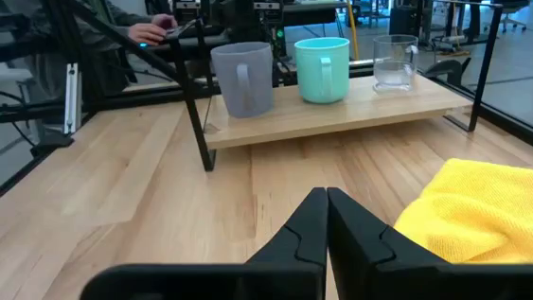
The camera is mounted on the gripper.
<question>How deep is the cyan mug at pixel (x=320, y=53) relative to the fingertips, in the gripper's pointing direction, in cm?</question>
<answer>That'd be 36.1 cm.</answer>
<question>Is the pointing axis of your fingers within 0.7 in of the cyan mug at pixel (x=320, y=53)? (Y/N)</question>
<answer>N</answer>
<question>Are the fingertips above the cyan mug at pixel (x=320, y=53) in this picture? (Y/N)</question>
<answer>N.</answer>
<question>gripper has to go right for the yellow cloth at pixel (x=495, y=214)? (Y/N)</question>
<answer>Y</answer>
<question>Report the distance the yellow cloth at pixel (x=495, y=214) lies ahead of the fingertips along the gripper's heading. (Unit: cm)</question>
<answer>11.8 cm from the fingertips.</answer>
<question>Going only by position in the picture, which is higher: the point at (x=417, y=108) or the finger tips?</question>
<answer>The point at (x=417, y=108) is higher in the picture.</answer>
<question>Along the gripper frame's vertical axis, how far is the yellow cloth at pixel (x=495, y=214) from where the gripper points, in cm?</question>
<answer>It's 8.3 cm down in the gripper's frame.</answer>
